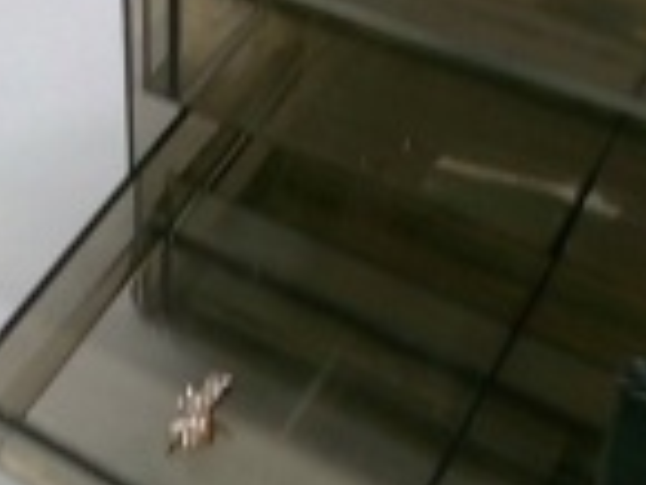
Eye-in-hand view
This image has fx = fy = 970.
I want to know how far the surface at 6,109 is from the small trinket at pixel 202,416. [m] No need to be exact. It's about 0.12 metres.
What's the depth to the surface at 590,100 in m? No need to be exact. 0.15 metres, roughly.
How much distance lies between the surface at 470,104 and the surface at 563,198, point to point in m? No need to be exact. They're about 0.02 metres apart.
Please report the distance between the lens and the small trinket at pixel 202,416. [m] No need to be exact. Roughly 0.23 metres from the viewpoint.
Compare the depth of the surface at 412,389 and the surface at 470,104. Which is farther? The surface at 412,389.
Taking depth into account, what's the distance between the surface at 175,229 and the surface at 367,20 in m? No need to be exact. Around 0.07 metres, point to point.
